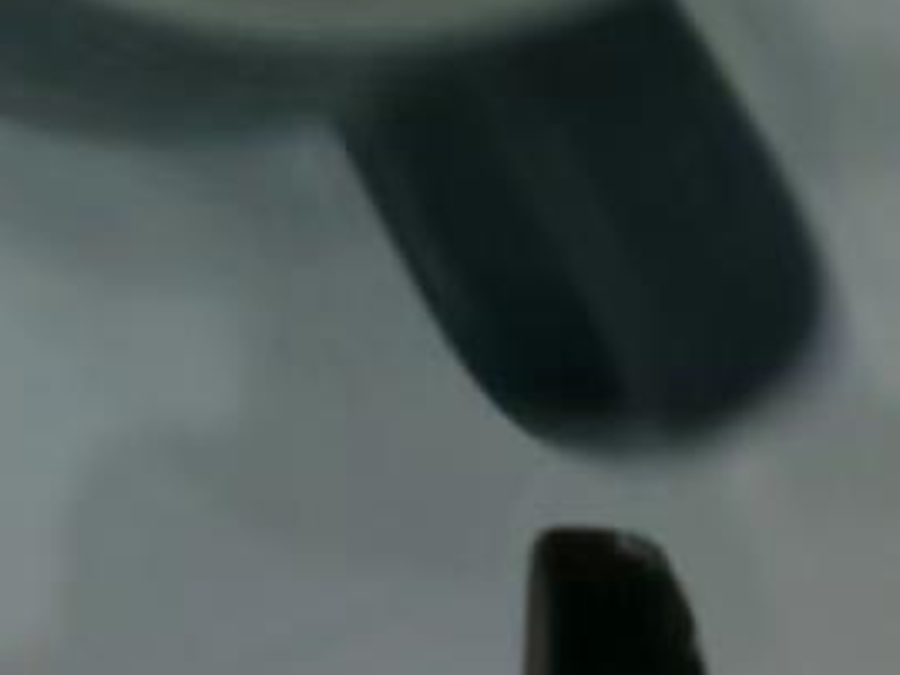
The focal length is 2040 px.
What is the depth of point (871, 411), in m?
0.22
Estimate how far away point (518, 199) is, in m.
0.21
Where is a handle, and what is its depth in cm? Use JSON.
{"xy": [586, 199], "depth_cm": 20.6}
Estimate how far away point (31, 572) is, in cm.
20.1
